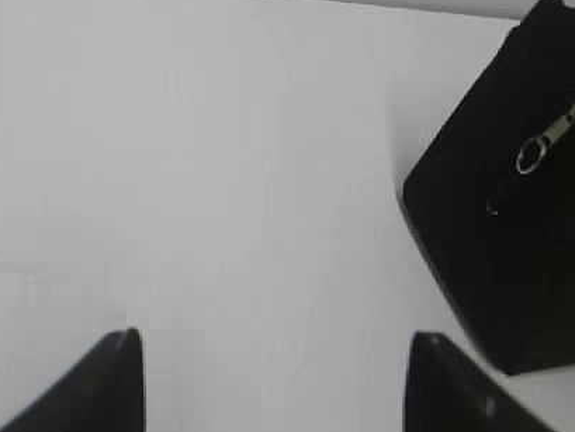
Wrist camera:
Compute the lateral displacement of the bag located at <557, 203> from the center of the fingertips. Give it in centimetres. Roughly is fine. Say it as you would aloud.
Fifteen centimetres right.
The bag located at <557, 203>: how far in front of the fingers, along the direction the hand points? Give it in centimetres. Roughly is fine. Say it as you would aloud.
Twenty-three centimetres.
